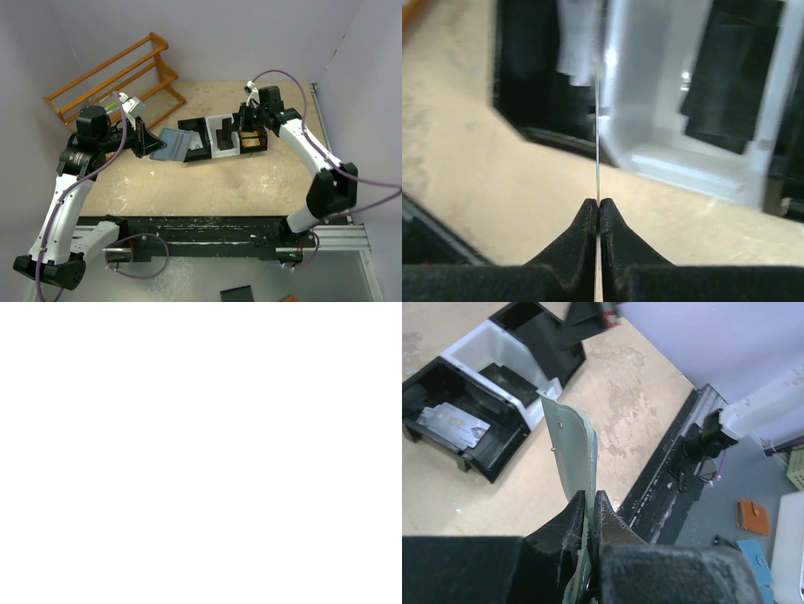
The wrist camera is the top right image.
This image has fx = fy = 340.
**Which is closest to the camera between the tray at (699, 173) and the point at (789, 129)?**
Going with the point at (789, 129).

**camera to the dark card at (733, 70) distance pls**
Close to 0.271 m.

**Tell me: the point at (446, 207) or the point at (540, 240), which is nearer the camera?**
That would be the point at (540, 240).

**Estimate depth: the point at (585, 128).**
That's 0.357 m.

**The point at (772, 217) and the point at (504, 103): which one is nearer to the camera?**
The point at (772, 217) is nearer the lens.

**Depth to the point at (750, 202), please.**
About 0.245 m.

